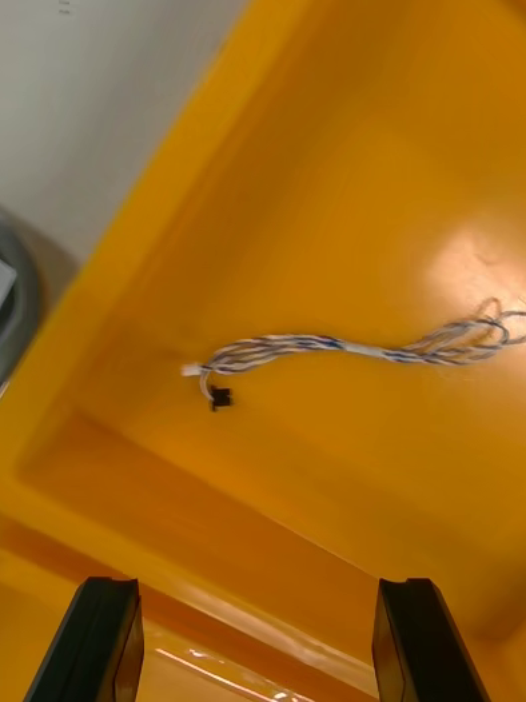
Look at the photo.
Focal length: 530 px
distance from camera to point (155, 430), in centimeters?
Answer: Point (155, 430) sits about 27.0 cm away.
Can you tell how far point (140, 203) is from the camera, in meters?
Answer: The camera is 0.177 m from point (140, 203).
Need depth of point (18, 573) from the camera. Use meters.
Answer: Point (18, 573) sits about 0.214 m away.
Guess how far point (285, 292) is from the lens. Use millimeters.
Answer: Roughly 254 mm.
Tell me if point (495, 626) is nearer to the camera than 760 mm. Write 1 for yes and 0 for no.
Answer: 1
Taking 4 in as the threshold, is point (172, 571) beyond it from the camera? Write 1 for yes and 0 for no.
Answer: 1
